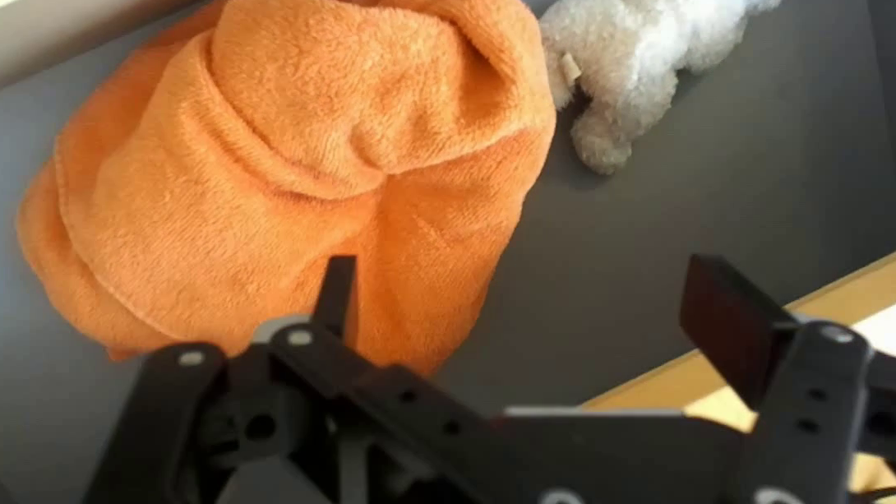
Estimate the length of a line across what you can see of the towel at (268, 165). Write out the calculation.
Actual size ≈ 23.2 cm
Edge pixels: (52, 153), (533, 180)
Apparent size = √((533 − 52)² + (180 − 153)²) = 482 px
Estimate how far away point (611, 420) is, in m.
0.10
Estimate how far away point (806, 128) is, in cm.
44.0
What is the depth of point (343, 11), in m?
0.23
